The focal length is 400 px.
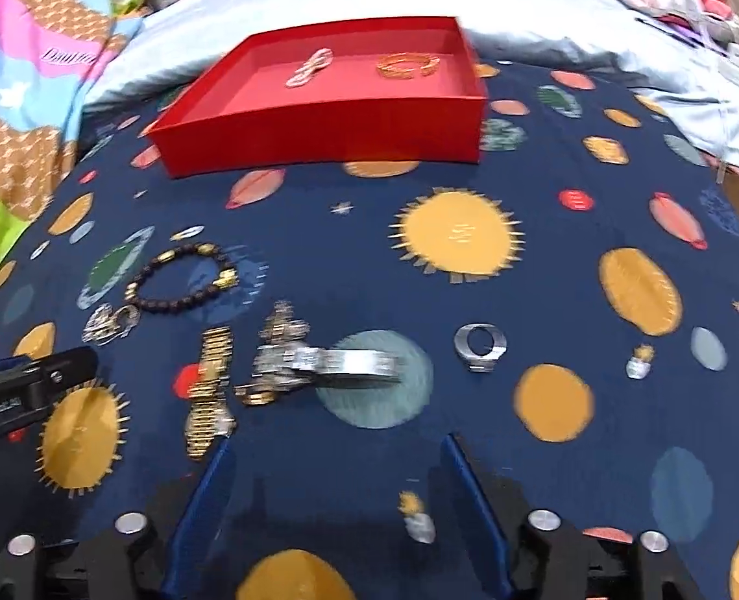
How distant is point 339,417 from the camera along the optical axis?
164 mm

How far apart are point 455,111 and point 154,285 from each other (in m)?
0.214

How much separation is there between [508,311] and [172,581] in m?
0.173

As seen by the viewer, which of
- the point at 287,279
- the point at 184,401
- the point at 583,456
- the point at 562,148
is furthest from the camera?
the point at 562,148

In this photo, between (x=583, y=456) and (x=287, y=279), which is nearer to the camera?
(x=583, y=456)

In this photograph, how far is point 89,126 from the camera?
464 millimetres

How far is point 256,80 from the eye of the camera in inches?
15.69

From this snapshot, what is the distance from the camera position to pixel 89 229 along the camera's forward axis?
27.6 centimetres

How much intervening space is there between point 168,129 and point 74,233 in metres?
0.129

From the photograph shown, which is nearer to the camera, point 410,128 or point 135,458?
point 135,458

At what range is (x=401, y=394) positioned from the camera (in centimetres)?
16.7

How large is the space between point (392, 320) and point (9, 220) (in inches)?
19.19

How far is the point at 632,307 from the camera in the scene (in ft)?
0.589

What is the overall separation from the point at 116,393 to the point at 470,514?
18.7 centimetres

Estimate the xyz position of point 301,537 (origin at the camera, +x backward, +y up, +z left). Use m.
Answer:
(-0.133, -0.091, 0.025)

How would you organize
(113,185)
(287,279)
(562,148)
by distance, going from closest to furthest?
1. (287,279)
2. (562,148)
3. (113,185)

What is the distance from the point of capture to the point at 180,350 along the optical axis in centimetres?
19.2

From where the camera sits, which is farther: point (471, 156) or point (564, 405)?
point (471, 156)

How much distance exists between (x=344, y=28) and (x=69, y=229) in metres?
0.355

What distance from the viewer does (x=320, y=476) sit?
14.9cm

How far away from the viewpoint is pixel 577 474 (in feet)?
0.448

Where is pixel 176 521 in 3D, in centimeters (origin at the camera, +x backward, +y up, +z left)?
(-6.7, -4.6, 4.0)

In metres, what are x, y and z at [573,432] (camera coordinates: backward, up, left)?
(-0.147, -0.053, -0.087)
